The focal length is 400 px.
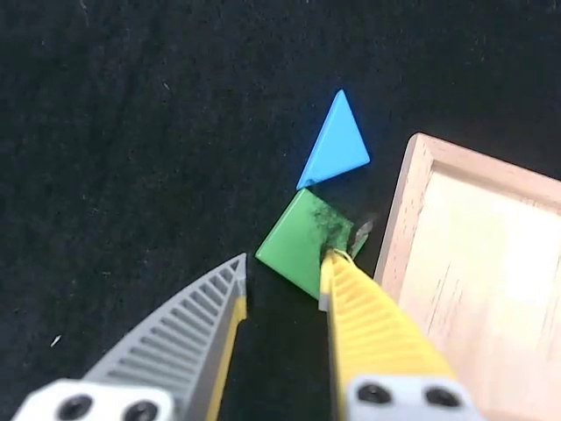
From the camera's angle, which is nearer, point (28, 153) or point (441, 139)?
point (28, 153)

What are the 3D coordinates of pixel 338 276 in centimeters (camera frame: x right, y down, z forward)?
(2.1, 2.2, 12.4)

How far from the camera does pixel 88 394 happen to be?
7.3 cm

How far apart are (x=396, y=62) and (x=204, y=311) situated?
0.455 ft

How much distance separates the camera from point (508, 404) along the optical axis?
17.4 centimetres

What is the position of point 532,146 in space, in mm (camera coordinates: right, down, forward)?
(120, -27, 184)

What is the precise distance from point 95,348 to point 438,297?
14.3cm

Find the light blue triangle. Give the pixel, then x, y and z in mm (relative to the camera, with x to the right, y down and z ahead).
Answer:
[336,146], at (27, -25, 165)

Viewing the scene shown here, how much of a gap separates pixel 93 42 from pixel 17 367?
0.430 feet

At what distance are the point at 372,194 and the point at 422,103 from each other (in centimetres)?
4.7

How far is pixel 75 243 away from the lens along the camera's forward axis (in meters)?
0.158

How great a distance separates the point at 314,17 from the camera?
0.573ft

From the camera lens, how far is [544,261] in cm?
18.0

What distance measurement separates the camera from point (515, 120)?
7.24 inches

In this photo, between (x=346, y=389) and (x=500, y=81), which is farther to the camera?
(x=500, y=81)

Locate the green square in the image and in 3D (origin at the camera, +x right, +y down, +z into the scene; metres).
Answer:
[302,241], at (0.013, 0.015, 0.161)

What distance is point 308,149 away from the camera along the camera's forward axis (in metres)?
0.171

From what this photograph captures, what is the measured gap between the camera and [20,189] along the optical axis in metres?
0.157

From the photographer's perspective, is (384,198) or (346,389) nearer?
(346,389)
